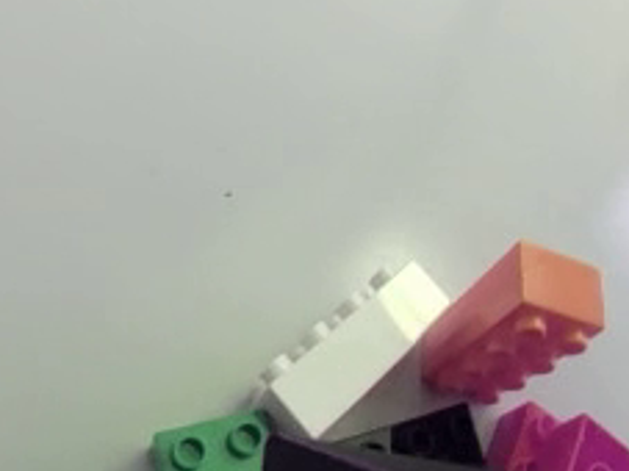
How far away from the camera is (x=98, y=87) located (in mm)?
235

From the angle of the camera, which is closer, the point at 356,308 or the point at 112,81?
the point at 356,308

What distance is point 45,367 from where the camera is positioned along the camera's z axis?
174 mm

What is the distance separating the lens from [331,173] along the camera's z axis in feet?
0.803

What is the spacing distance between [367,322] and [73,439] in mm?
92

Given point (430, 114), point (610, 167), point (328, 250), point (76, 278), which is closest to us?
point (76, 278)

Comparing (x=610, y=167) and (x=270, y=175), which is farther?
(x=610, y=167)

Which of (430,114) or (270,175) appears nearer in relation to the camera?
(270,175)

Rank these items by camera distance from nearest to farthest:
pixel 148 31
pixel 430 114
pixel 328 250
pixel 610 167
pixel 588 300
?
pixel 588 300 < pixel 328 250 < pixel 148 31 < pixel 430 114 < pixel 610 167

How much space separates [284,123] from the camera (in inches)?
9.87

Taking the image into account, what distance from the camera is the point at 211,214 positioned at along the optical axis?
21.9 cm

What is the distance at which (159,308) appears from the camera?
7.70 inches

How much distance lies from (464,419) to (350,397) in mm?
44

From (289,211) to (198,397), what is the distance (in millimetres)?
77

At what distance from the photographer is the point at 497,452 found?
0.656 feet

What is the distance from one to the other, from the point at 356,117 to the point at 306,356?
0.414ft

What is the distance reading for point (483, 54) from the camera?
31.9cm

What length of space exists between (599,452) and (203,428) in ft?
0.404

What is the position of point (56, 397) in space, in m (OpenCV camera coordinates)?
(-0.075, 0.049, 0.171)

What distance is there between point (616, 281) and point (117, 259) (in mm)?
219

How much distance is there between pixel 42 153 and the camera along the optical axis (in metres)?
0.212

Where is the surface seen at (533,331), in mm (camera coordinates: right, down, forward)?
(62, 24, 166)

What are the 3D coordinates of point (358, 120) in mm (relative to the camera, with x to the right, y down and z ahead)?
(20, -47, 264)
